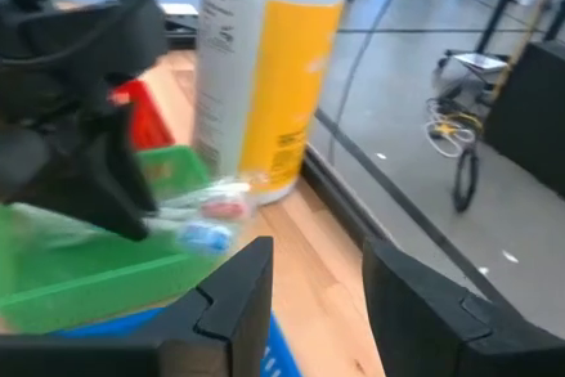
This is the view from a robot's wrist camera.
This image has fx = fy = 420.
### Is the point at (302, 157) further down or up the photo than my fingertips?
In the photo, the point at (302, 157) appears further up.

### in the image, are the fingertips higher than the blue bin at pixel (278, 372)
Yes.

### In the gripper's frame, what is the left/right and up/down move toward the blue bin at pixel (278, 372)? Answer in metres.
You'd move 0.016 metres to the left and 0.122 metres down.

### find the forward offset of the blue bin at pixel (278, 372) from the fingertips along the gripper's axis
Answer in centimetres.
About 8.0 centimetres, forward only.

